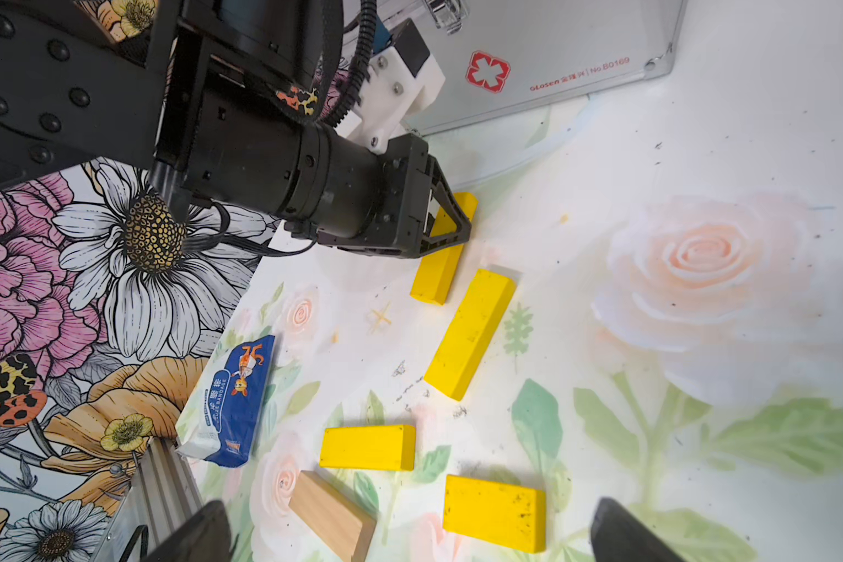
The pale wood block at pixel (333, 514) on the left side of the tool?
Yes
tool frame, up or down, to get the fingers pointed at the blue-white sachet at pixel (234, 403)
down
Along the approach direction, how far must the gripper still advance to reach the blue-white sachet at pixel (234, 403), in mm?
267
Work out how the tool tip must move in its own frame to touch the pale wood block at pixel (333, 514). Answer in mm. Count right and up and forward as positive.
-61, -183, 129
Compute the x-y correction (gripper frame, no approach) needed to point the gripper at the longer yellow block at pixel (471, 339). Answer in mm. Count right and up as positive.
44, -57
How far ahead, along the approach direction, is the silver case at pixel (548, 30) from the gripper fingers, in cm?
26.0
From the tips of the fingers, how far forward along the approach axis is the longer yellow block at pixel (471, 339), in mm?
170
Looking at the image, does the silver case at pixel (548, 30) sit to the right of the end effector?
Yes
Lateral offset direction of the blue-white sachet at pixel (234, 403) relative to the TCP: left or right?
left
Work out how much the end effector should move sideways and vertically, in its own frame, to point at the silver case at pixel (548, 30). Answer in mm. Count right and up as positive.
99, 132
